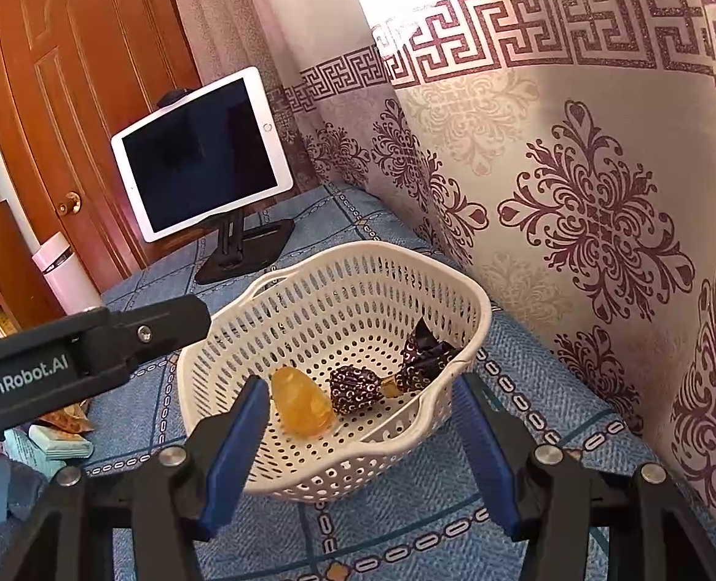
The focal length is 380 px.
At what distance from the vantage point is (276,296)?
0.271 m

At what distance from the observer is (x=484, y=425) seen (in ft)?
0.282

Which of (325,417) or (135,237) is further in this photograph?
(135,237)

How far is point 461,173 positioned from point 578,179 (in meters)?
0.078

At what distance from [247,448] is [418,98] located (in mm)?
220

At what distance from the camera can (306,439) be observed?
0.753 ft

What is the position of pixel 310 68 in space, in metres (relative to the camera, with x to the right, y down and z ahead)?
(-0.065, -0.300, 0.445)

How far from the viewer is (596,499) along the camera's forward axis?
6.1 centimetres

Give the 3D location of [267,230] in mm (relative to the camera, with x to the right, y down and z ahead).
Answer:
(-143, -96, 583)

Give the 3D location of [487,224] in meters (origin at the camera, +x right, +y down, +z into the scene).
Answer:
(0.088, -0.045, 0.245)

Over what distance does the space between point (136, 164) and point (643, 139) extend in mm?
545

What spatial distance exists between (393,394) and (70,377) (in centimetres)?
17.3

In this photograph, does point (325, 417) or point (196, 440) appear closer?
point (196, 440)

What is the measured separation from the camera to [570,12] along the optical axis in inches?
4.71

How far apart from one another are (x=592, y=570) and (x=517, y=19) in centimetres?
27.2

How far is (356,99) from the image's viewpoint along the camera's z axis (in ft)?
1.438

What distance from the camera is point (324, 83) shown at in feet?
1.490

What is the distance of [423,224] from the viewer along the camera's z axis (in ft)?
1.603

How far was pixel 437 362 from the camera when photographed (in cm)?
20.2

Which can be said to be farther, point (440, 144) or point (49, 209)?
point (49, 209)

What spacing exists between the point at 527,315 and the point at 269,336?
0.651 feet

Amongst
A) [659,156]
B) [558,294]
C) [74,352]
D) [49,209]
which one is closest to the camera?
[74,352]

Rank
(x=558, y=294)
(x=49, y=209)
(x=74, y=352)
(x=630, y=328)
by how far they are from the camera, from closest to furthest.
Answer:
(x=74, y=352)
(x=630, y=328)
(x=558, y=294)
(x=49, y=209)
